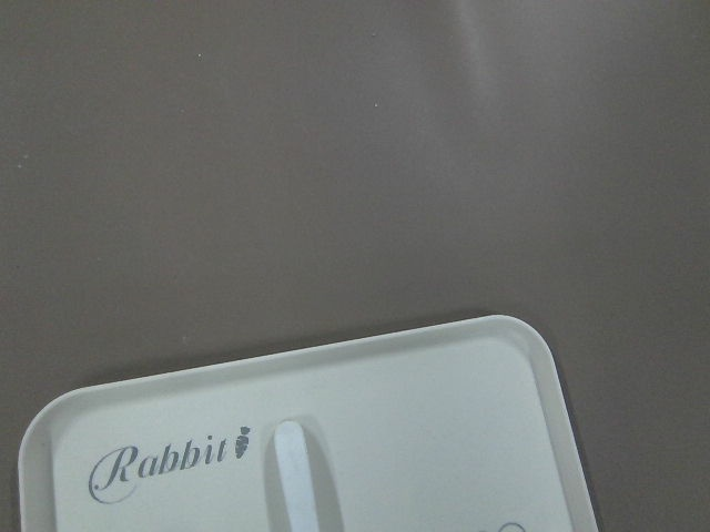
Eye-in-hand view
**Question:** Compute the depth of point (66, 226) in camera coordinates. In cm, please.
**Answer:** 30.7 cm or so.

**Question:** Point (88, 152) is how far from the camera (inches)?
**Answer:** 12.6 in.

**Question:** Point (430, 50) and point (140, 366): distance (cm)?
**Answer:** About 29.1 cm, straight-line.

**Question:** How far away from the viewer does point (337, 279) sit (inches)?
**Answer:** 12.8 in, roughly.

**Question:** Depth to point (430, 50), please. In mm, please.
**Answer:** About 376 mm.

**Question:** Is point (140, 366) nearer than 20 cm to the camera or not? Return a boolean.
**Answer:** false

